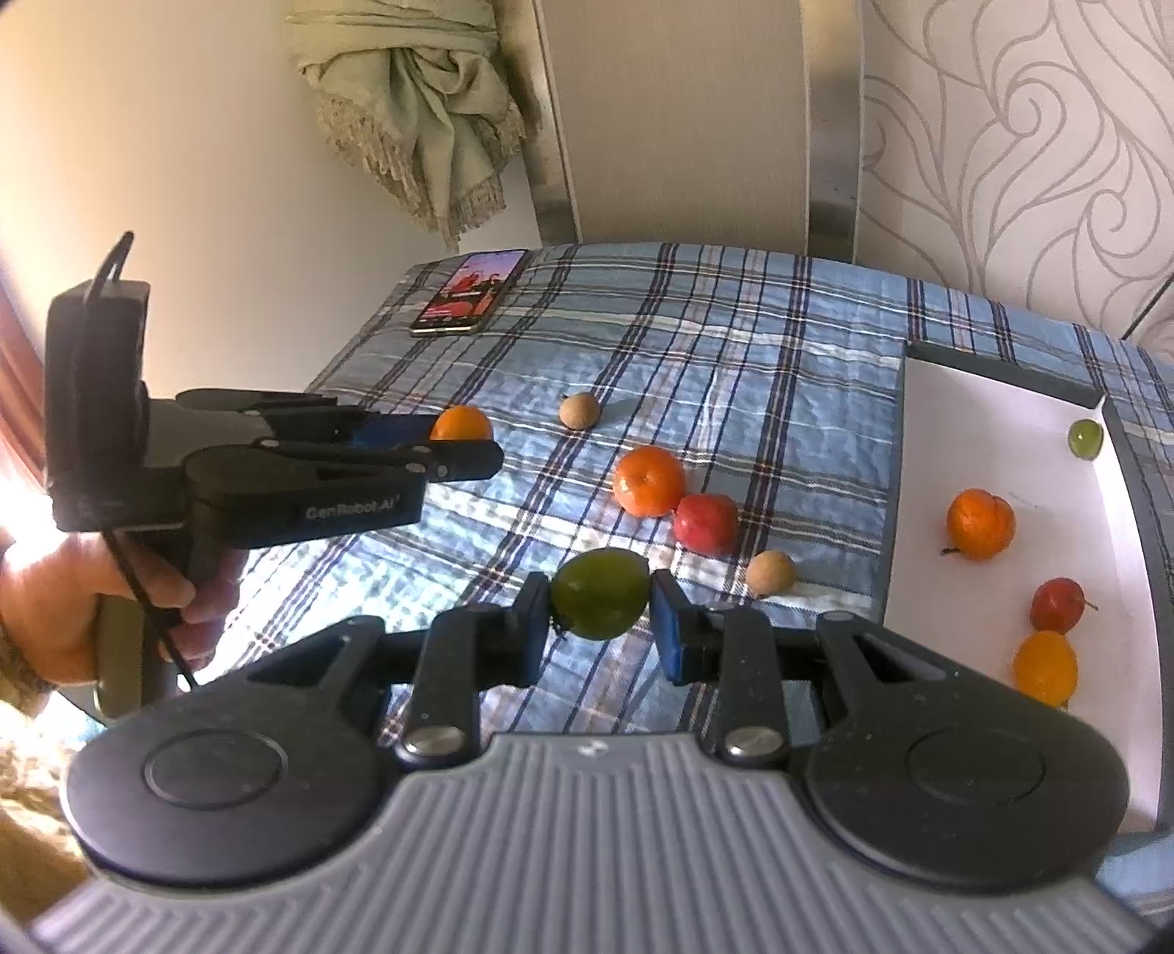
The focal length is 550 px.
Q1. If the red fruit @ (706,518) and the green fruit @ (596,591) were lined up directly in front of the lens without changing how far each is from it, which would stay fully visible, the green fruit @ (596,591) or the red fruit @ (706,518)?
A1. The green fruit

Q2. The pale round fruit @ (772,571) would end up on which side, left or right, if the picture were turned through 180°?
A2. Left

